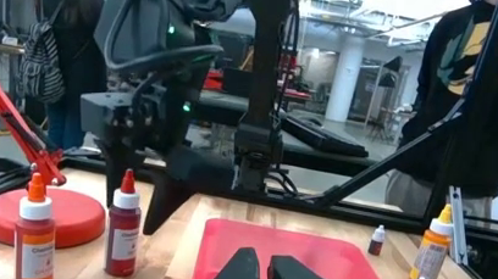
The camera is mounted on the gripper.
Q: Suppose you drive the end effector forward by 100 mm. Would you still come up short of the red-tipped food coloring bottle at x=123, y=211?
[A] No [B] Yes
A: [B] Yes
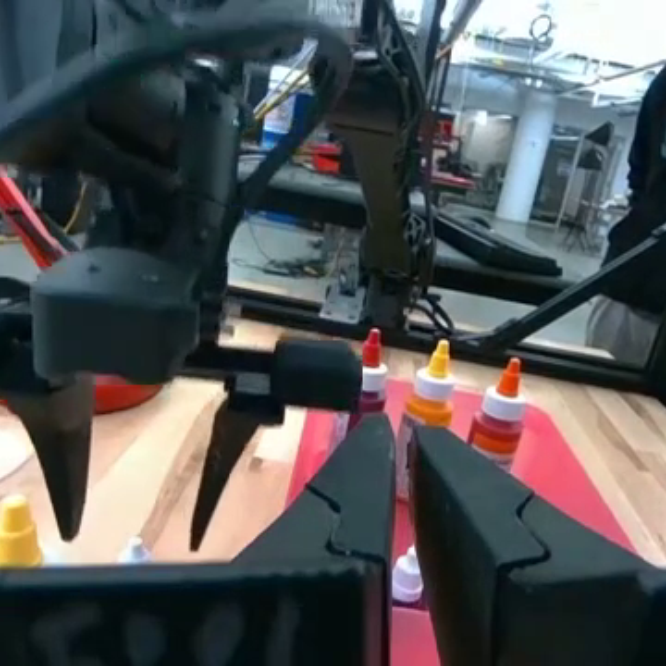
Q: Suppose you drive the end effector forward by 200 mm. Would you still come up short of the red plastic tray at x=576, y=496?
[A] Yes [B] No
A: [A] Yes
